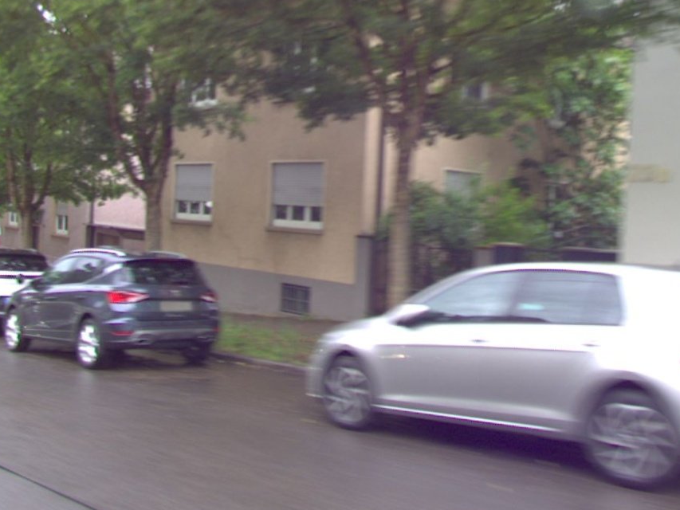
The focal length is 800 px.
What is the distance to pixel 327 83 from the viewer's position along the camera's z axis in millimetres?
11713

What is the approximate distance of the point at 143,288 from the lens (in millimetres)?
10428

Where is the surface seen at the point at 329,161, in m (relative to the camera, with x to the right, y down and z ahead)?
(-0.21, -1.97, 17.16)

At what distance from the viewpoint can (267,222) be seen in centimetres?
1892

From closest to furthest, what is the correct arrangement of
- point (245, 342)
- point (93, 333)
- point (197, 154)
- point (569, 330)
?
point (569, 330)
point (93, 333)
point (245, 342)
point (197, 154)

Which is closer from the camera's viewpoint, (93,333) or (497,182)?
(93,333)

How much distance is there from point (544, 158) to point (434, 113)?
1054 centimetres

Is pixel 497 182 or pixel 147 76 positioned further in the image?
pixel 497 182

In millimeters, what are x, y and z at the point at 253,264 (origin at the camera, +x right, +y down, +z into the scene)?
(-2036, 212, 19345)

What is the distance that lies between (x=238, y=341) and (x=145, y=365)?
5.67 feet

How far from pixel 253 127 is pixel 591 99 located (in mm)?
8348

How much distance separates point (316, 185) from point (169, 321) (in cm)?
769

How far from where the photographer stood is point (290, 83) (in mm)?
11818

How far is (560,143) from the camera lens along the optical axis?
2074cm

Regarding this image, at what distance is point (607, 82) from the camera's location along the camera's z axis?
60.6 feet

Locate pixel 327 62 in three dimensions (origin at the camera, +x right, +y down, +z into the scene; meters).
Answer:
(-0.18, -2.79, 11.82)

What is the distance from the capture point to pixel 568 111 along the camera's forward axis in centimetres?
1783

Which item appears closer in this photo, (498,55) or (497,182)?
(498,55)

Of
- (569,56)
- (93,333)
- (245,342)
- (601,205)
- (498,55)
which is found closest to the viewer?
(569,56)

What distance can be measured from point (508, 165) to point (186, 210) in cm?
973

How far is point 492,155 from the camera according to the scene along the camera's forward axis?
1888cm

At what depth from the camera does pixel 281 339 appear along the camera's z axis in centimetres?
1377

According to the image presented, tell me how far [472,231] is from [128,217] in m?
17.6
